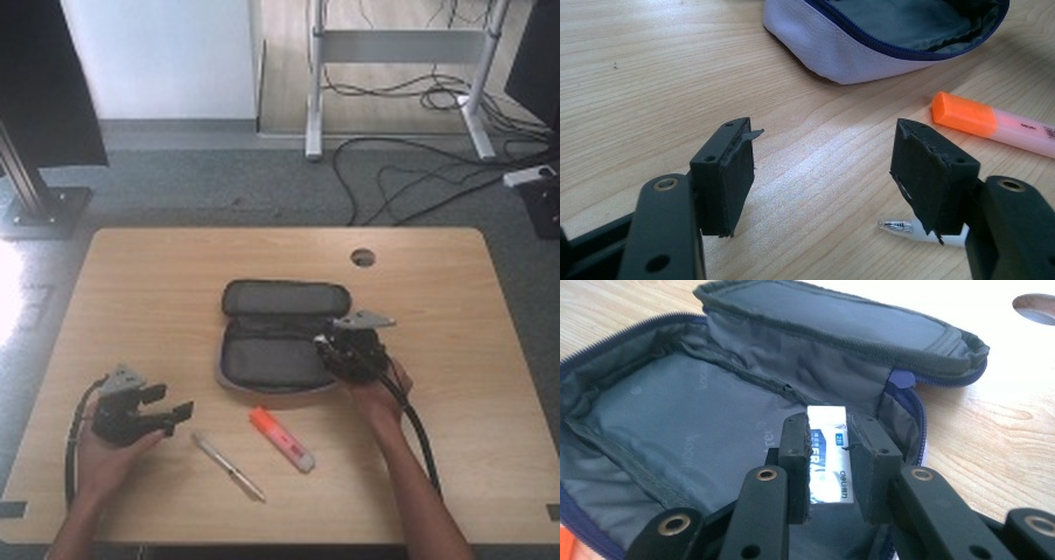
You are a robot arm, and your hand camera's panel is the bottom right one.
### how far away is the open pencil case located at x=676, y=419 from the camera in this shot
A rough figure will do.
About 0.17 m.

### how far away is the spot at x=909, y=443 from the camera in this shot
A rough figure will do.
About 0.12 m.

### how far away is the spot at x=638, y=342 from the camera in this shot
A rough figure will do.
About 0.18 m.

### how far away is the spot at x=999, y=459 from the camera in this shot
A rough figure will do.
About 0.14 m.

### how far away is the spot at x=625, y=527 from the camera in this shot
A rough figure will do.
About 0.11 m.

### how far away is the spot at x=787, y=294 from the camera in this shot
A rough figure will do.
About 0.22 m.

